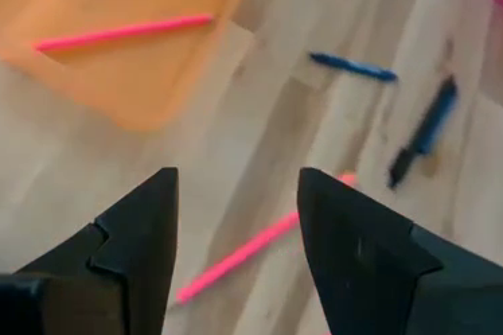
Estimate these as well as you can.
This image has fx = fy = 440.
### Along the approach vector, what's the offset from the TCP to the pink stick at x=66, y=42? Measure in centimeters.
About 25.6 cm.

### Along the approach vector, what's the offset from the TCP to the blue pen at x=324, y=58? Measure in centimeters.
About 30.8 cm.

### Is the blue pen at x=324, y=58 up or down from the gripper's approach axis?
Down.

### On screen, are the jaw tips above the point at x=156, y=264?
Yes.

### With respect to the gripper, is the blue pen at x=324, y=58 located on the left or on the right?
Right.

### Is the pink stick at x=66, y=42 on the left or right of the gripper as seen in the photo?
Left.

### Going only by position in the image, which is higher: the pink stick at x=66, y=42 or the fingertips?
The pink stick at x=66, y=42.

